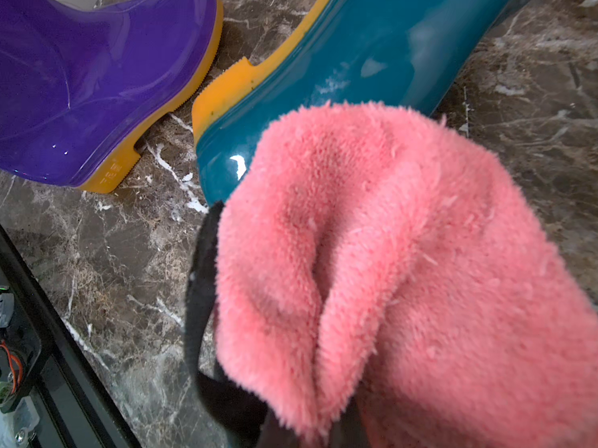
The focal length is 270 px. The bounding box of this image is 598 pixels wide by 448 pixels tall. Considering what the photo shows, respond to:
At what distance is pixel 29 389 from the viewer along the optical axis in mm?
277

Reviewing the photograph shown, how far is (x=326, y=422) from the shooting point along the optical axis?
0.213ft

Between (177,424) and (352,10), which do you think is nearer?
(352,10)

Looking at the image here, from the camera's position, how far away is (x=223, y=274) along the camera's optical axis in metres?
0.08

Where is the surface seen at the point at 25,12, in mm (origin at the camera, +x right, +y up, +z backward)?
(-199, 145, -206)

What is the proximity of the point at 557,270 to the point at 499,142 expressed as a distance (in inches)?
4.50

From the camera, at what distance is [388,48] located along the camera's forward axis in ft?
0.41

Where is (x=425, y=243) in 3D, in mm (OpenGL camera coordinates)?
(35, -5, -72)

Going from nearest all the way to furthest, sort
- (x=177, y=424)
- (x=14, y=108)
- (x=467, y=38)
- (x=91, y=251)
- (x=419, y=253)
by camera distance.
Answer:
(x=419, y=253) → (x=467, y=38) → (x=177, y=424) → (x=14, y=108) → (x=91, y=251)

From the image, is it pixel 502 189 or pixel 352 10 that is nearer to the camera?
pixel 502 189

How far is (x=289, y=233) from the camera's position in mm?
76

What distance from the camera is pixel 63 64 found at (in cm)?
23.4

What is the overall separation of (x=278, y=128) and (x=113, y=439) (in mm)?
271

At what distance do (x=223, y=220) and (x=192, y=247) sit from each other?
17.1 cm

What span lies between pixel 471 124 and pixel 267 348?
0.567ft

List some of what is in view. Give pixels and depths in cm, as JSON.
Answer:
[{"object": "purple boot", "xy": [56, 87], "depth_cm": 23.5}]

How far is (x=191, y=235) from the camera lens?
24.1 cm

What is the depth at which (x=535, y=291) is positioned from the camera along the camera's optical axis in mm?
68
